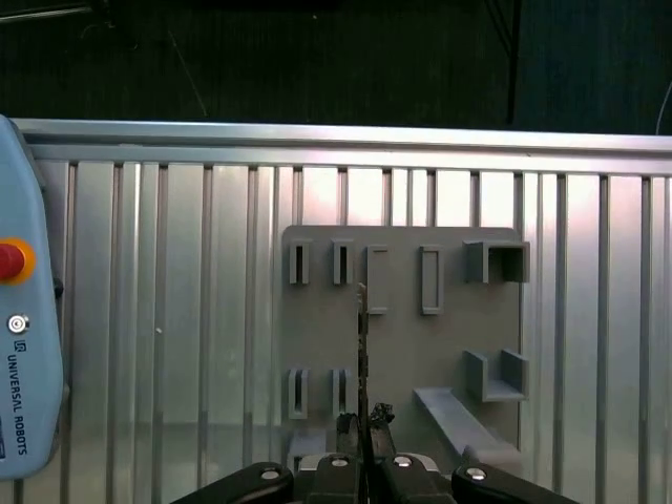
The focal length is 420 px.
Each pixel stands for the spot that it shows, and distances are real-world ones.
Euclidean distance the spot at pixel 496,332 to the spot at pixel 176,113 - 110.1 centimetres
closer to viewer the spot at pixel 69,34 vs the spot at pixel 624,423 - The spot at pixel 624,423
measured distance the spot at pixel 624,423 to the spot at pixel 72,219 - 52.4 centimetres
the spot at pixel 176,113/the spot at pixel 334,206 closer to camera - The spot at pixel 334,206
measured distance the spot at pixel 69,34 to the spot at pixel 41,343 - 122.4 centimetres
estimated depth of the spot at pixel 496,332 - 36.1 centimetres
